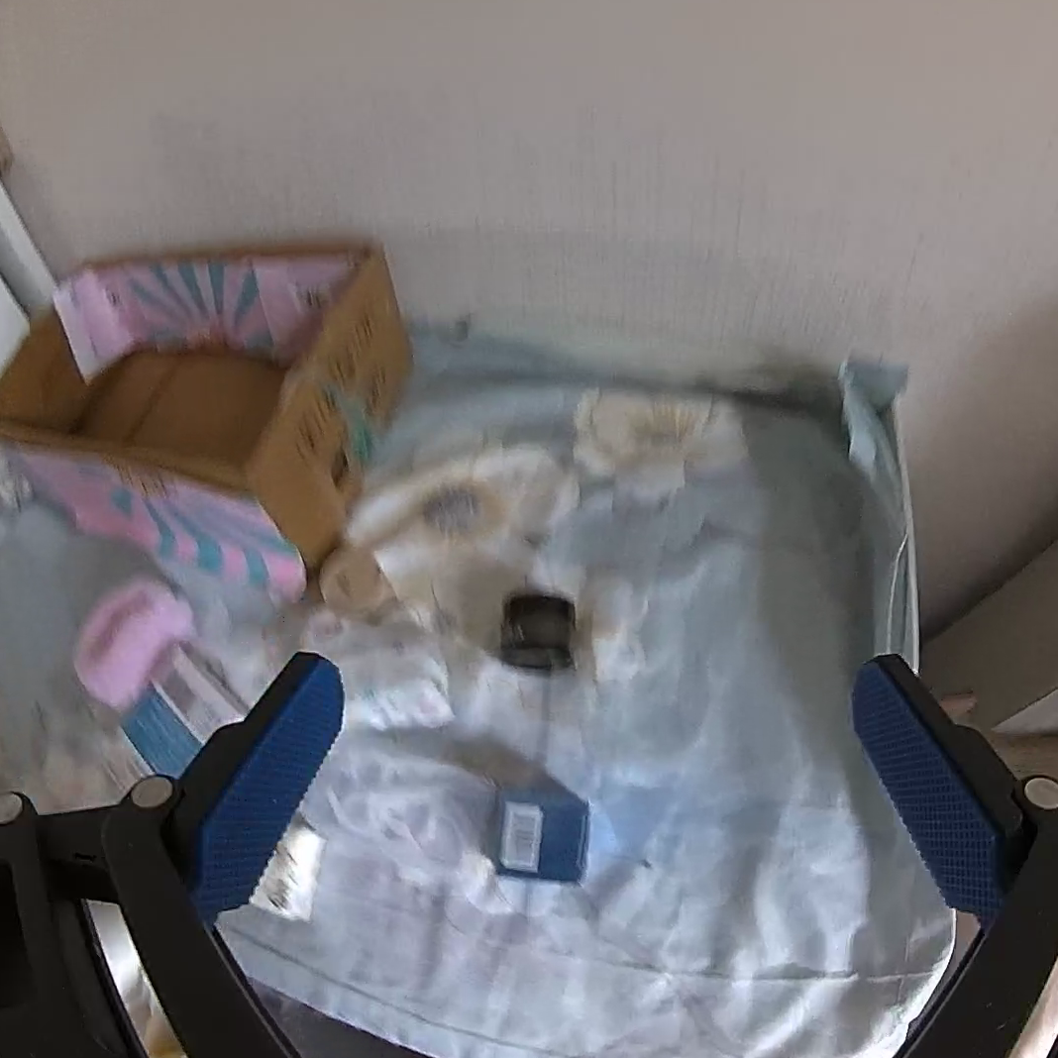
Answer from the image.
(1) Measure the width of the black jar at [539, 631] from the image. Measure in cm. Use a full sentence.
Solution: Side to side, the width of the black jar at [539, 631] is about 3.3 cm.
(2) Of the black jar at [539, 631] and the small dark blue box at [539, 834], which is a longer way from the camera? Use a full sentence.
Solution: Comparing how far the black jar at [539, 631] and the small dark blue box at [539, 834] are from the camera, the farther is the black jar.
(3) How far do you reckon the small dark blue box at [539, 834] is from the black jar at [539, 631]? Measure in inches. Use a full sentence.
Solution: The black jar at [539, 631] lies at a distance from the small dark blue box at [539, 834] of about 3.5 in.
